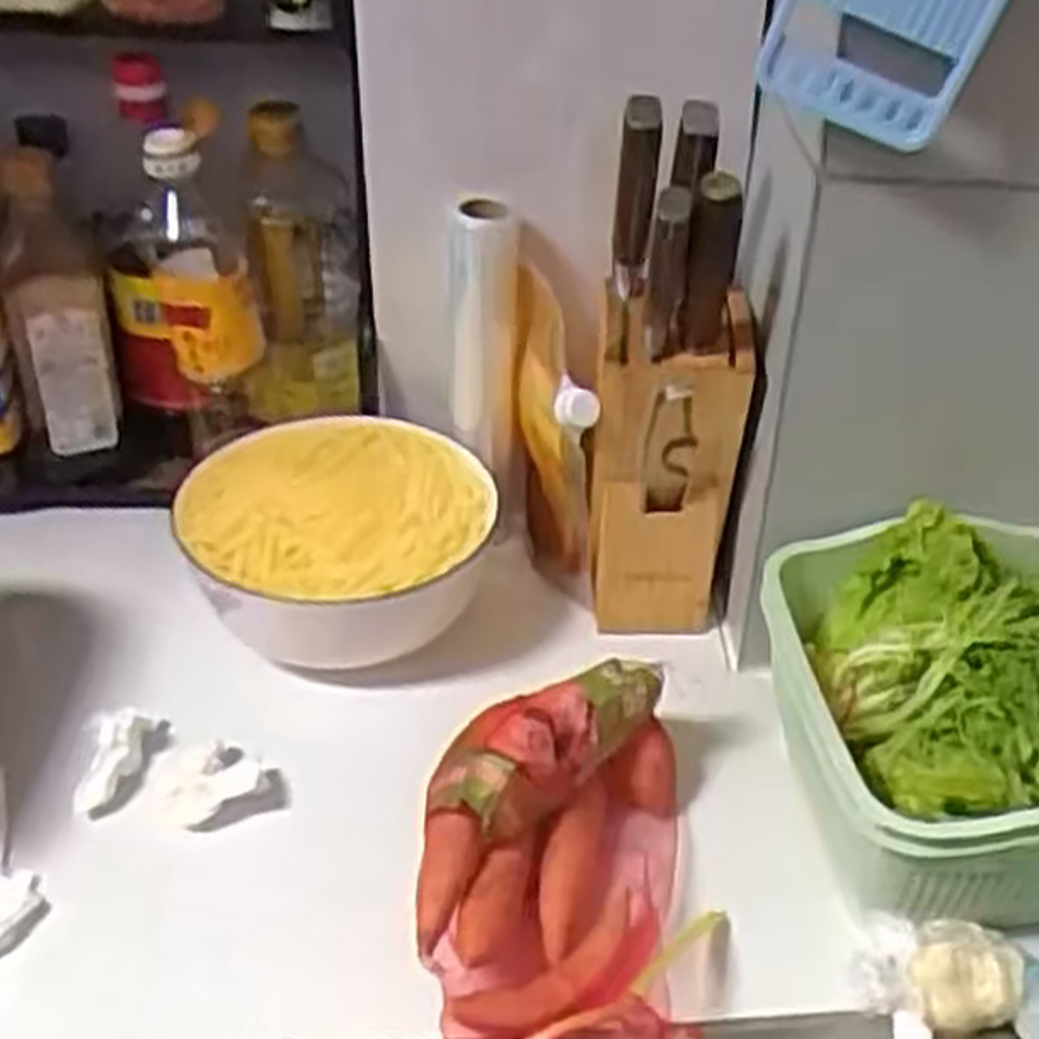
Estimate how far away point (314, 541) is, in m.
0.83
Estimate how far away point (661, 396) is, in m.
0.79
